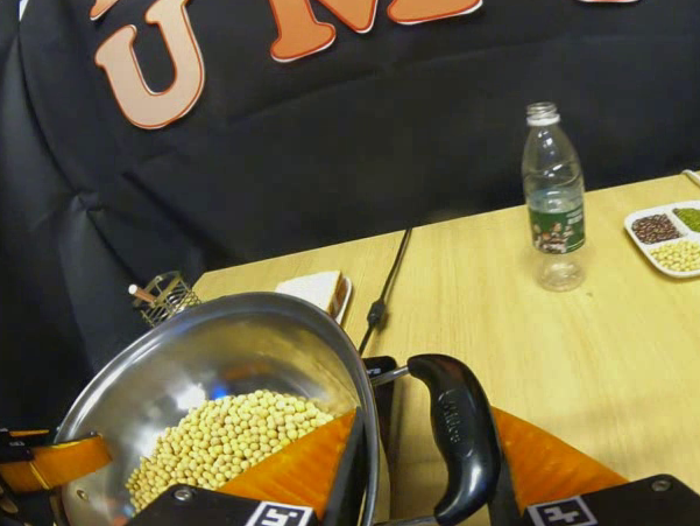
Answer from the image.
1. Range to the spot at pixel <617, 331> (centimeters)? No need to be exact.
29 centimeters
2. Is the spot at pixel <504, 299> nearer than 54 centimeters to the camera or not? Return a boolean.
true
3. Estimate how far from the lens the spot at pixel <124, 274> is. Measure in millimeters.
840 millimeters
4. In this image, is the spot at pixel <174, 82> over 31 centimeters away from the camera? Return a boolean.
true
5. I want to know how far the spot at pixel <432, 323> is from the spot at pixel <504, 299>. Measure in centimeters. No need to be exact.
9 centimeters
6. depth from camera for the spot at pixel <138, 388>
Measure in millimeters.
247 millimeters
